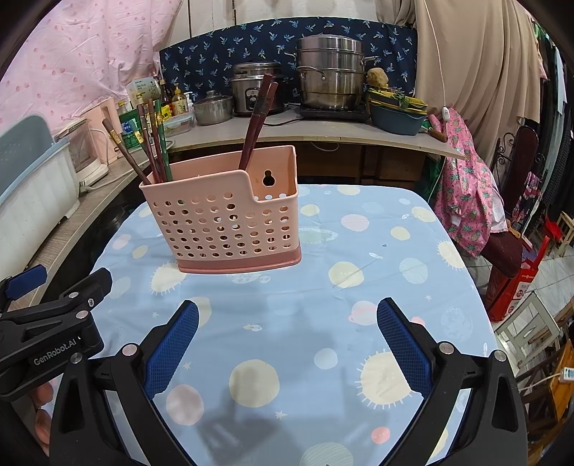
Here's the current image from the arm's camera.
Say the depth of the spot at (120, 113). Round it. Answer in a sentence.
The spot at (120, 113) is at a depth of 71 cm.
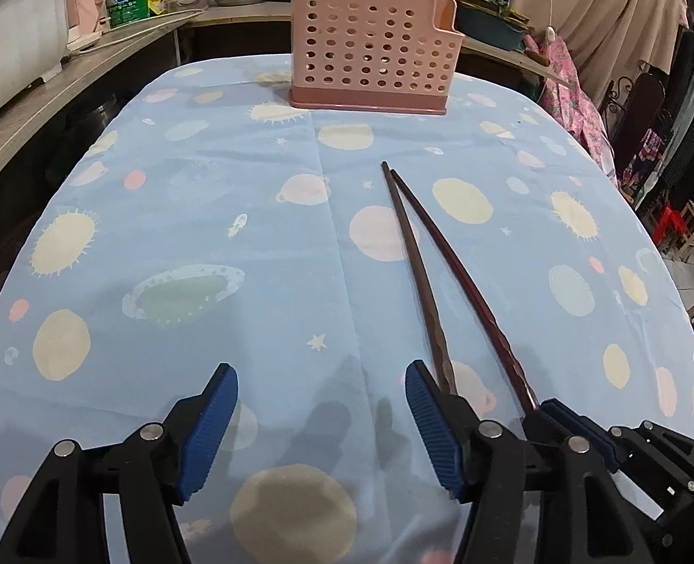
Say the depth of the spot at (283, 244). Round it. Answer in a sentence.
The spot at (283, 244) is at a depth of 20 cm.
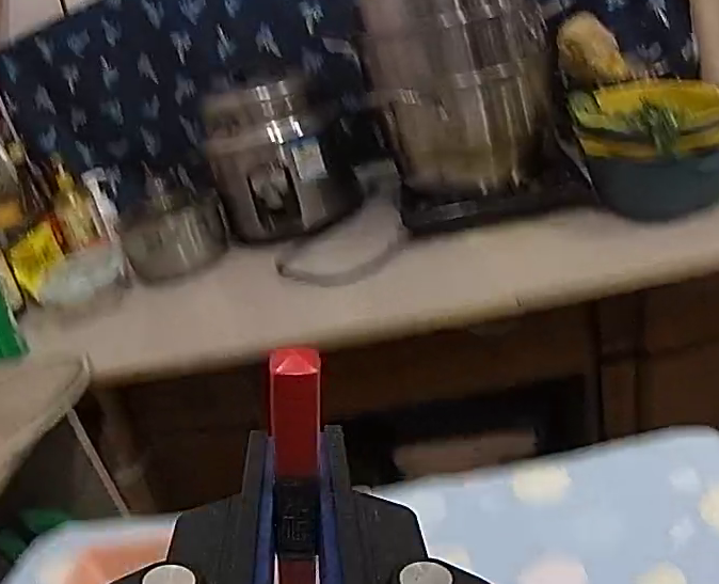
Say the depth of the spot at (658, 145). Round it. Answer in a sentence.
The spot at (658, 145) is at a depth of 74 cm.
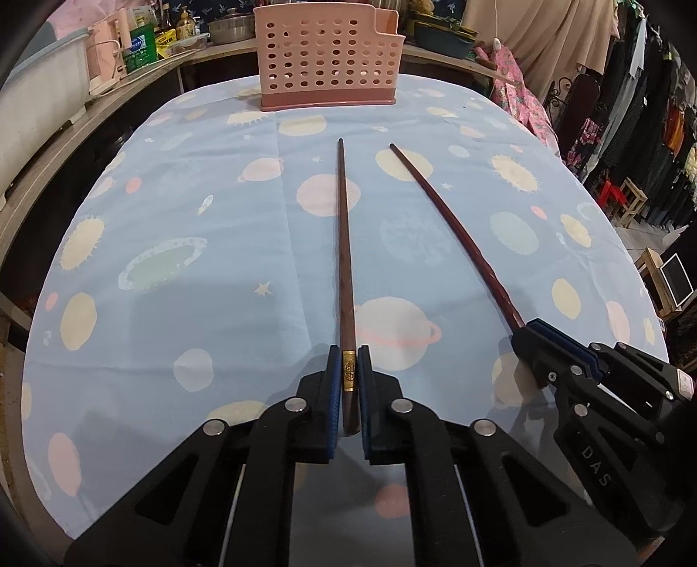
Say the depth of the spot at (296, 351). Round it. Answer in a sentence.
The spot at (296, 351) is at a depth of 13 cm.
